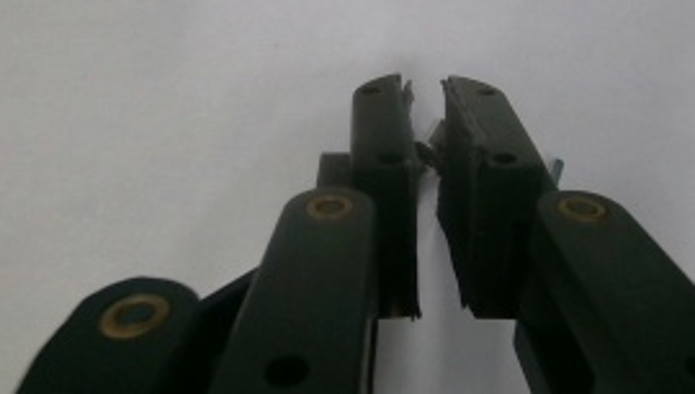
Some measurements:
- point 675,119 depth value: 12 cm
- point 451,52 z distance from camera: 11 cm
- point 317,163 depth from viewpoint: 11 cm
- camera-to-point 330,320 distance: 6 cm
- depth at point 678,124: 12 cm
